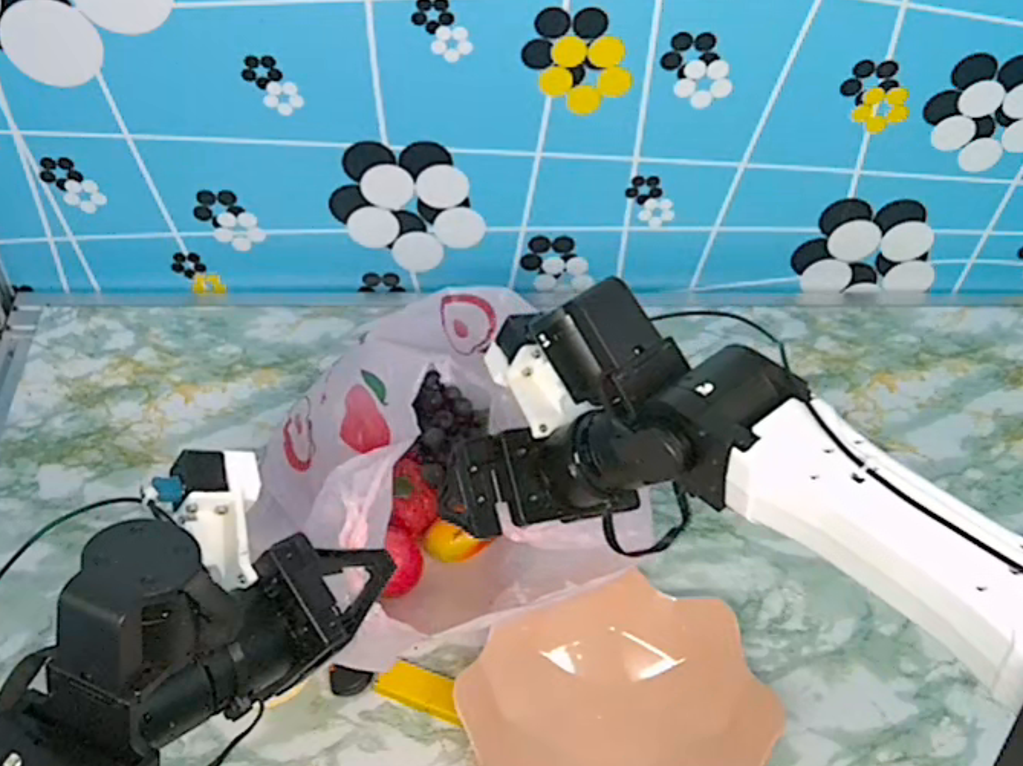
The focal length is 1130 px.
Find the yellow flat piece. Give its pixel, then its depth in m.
(418, 688), 0.937 m
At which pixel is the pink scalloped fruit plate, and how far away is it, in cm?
(629, 722), 92.7 cm
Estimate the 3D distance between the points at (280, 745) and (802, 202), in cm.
75.0
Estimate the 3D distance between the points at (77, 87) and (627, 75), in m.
0.519
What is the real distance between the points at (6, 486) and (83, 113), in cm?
36.7
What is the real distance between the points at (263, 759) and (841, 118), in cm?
80.1
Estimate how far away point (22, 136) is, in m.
1.110
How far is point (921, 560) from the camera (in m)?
0.528
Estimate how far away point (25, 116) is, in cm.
108.6
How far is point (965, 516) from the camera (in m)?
0.538
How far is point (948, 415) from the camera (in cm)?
113.0
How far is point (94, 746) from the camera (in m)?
0.560
